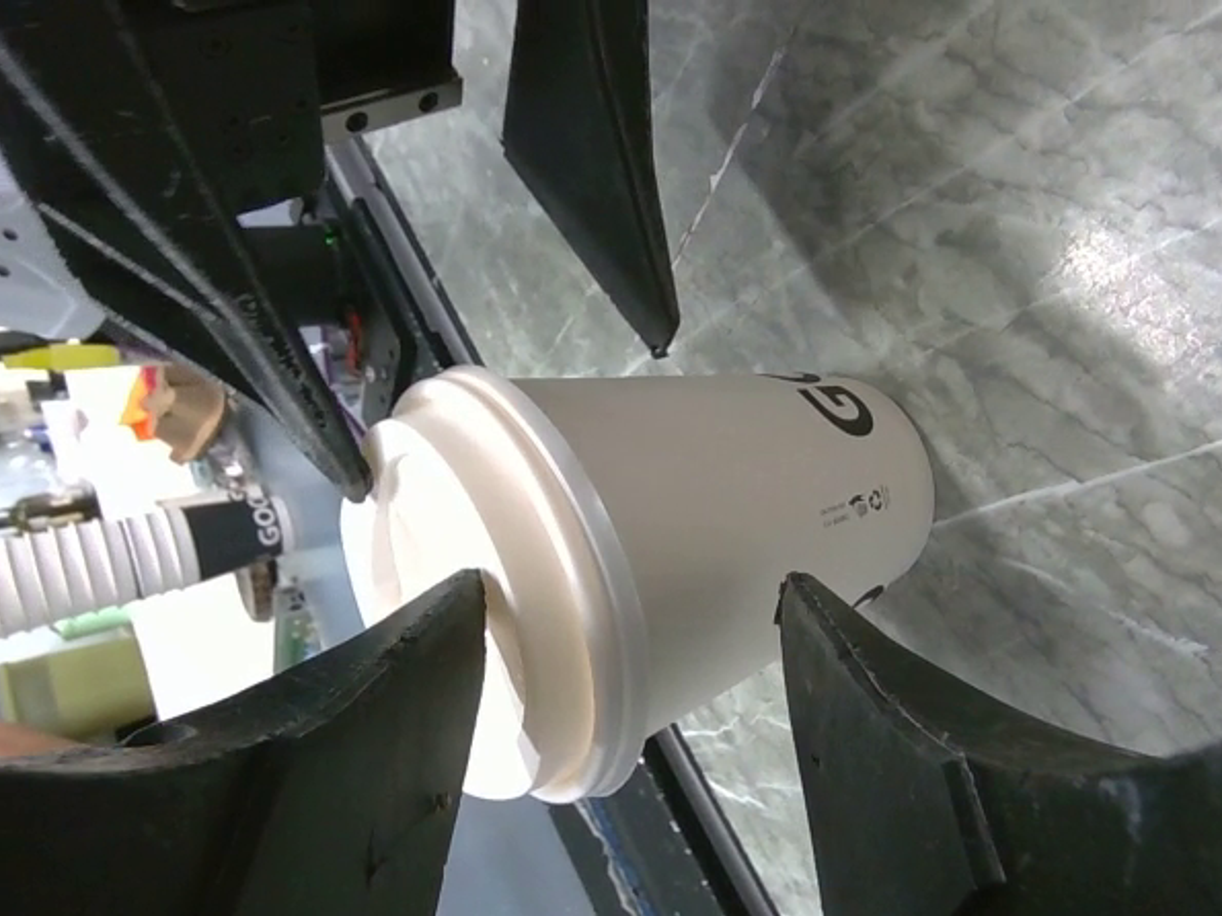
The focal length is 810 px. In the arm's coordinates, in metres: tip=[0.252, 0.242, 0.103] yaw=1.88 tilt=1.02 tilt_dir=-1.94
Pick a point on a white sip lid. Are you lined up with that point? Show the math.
White sip lid: at (481, 487)
Spot straight below the gripper: (844, 522)
Gap right in the image ~ -0.009 m
Gap up in the image ~ 0.023 m
Image right, in the arm's axes = (cos(yaw), sin(yaw)) = (cos(1.88), sin(1.88)) = (-0.304, 0.953)
Image up, in the arm's axes = (-sin(yaw), cos(yaw)) = (-0.953, -0.304)
Move = gap right * image right + gap up * image up = -0.009 * (-0.304, 0.953) + 0.023 * (-0.953, -0.304) = (-0.019, -0.016) m
Goal = tip + move = (0.252, 0.242) + (-0.019, -0.016) = (0.233, 0.226) m
Distance to move = sqrt((-0.019)**2 + (-0.016)**2) = 0.025 m
Lined up (within 0.02 m)? 0.025 >= 0.02, so no
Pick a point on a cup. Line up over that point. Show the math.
Cup: at (637, 514)
Spot straight below the gripper: (844, 522)
Gap right in the image ~ 0.005 m, ignoring height (the point only appears left of the landing spot because of the viewpoint)
Gap up in the image ~ 0.017 m
Image right, in the arm's axes = (cos(yaw), sin(yaw)) = (cos(1.88), sin(1.88)) = (-0.304, 0.953)
Image up, in the arm's axes = (-sin(yaw), cos(yaw)) = (-0.953, -0.304)
Move = gap right * image right + gap up * image up = 0.005 * (-0.304, 0.953) + 0.017 * (-0.953, -0.304) = (-0.018, 0.000) m
Goal = tip + move = (0.252, 0.242) + (-0.018, 0.000) = (0.234, 0.242) m
Distance to move = sqrt((-0.018)**2 + 0.000**2) = 0.018 m
Lined up already (within 0.02 m)? 0.018 < 0.02, so yes
